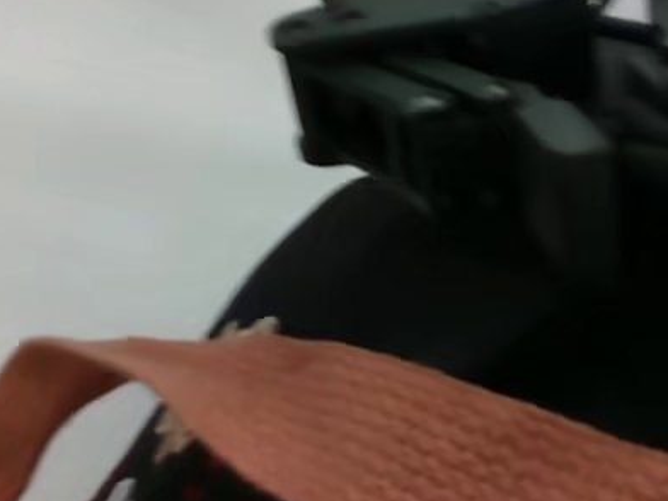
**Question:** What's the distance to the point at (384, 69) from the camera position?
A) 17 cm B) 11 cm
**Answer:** A

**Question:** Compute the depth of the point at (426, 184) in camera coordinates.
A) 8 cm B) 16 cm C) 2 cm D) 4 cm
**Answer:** B

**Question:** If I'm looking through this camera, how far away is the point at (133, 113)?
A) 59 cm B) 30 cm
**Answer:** A

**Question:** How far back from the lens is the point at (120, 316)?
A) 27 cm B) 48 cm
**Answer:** B

